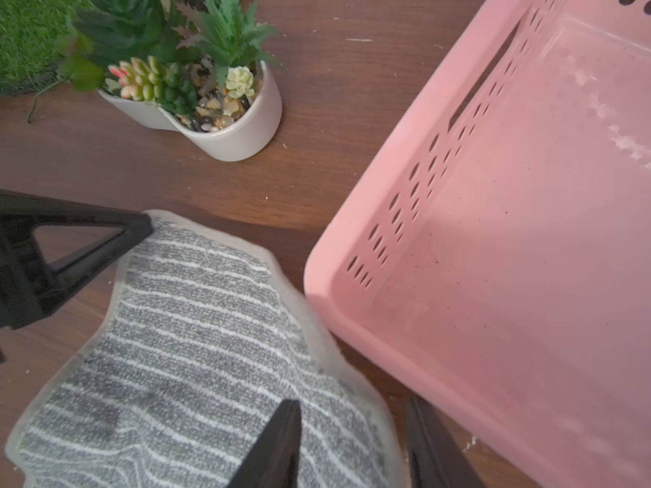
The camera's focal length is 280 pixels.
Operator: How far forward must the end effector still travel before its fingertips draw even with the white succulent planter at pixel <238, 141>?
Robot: 0.156 m
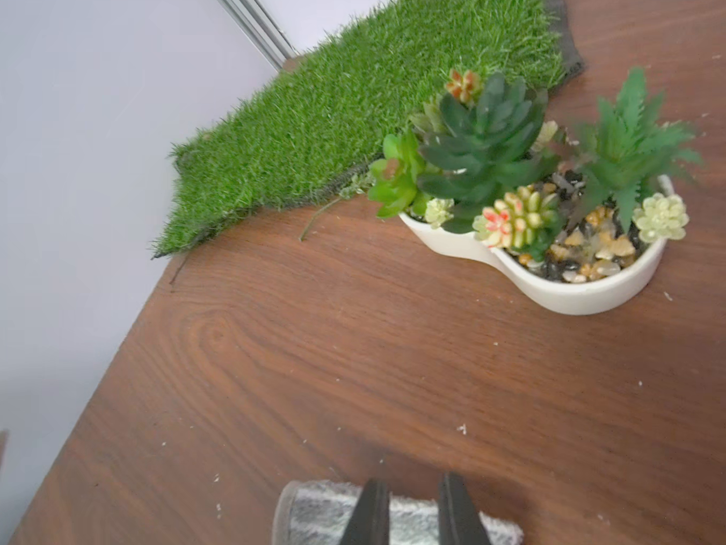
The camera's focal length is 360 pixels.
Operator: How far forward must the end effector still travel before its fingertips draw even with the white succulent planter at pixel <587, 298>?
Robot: 0.085 m
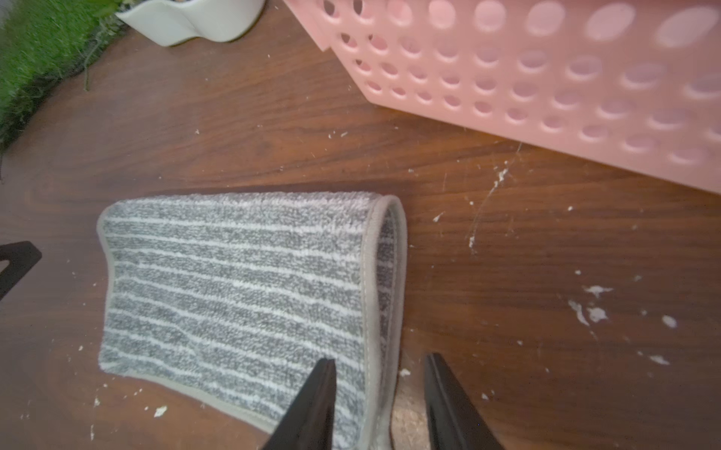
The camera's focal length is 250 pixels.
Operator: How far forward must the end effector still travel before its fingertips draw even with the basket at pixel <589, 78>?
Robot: 0.026 m
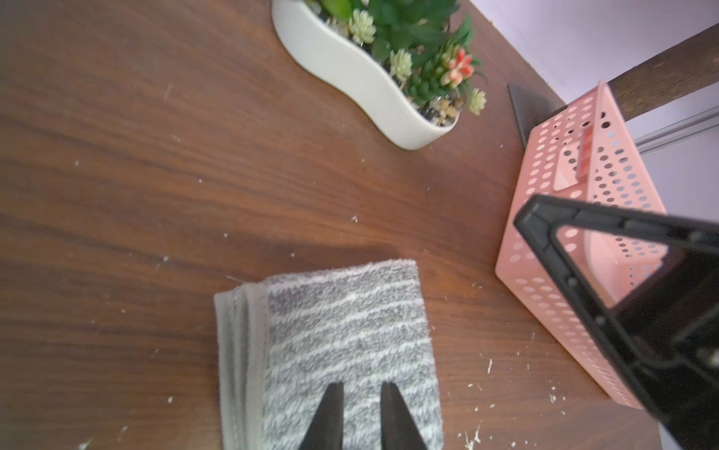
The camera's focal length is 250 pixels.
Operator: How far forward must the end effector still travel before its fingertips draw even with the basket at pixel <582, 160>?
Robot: 0.180 m
